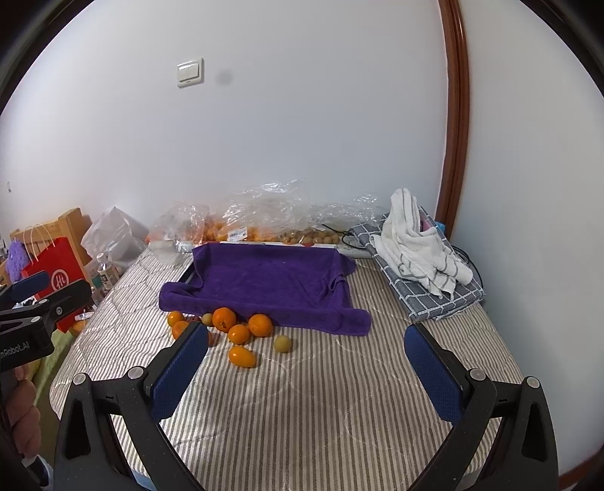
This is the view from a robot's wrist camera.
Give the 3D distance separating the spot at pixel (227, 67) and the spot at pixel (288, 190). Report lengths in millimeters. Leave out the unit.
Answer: 416
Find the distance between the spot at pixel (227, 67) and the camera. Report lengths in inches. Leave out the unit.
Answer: 18.0
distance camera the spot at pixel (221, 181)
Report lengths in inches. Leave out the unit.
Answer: 25.0
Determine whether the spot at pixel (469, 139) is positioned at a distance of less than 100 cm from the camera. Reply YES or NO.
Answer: YES
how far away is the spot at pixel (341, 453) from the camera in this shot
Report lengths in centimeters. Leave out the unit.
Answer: 20.4
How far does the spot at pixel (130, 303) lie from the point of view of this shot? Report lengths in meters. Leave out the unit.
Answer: 0.402
